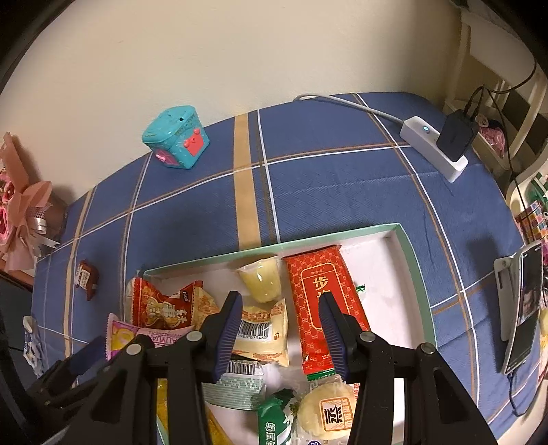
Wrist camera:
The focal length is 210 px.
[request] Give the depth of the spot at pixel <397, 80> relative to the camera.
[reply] 29.5 cm
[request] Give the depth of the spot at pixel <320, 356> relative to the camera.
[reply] 14.5 cm
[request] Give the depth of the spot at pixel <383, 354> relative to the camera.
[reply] 6.3 cm
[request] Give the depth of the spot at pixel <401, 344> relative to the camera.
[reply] 16.7 cm
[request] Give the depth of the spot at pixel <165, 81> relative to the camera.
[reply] 25.3 cm
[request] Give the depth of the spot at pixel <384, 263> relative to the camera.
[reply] 20.3 cm
